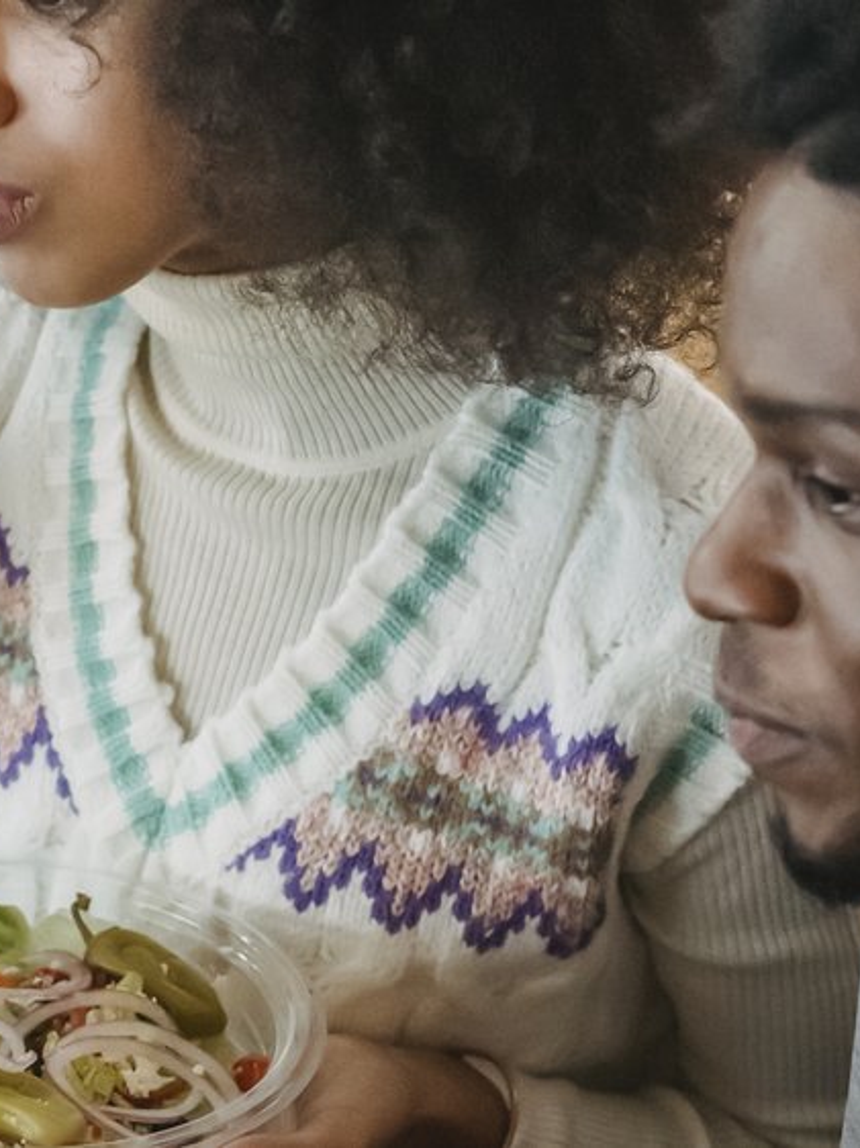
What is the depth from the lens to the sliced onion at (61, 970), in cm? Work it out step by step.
Opposite edges: (32, 974), (93, 974)
Physical size parallel to the image plane ≈ 2.4 cm
Size in the image = 93 - 32 = 61 px
Focal length ≈ 1970 px
Distance from the camera = focal length · physical size / size in the image = 1970 · 2.4 / 61 = 77.5 cm
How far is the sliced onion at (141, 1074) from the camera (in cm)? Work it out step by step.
Opposite edges: (49, 1077), (236, 1086)
Physical size parallel to the image plane ≈ 7.0 cm
Size in the image = √((236 - 49)² + (1086 - 1077)²) = 187 px
Distance from the camera = focal length · physical size / size in the image = 1970 · 7.0 / 187 = 73.7 cm
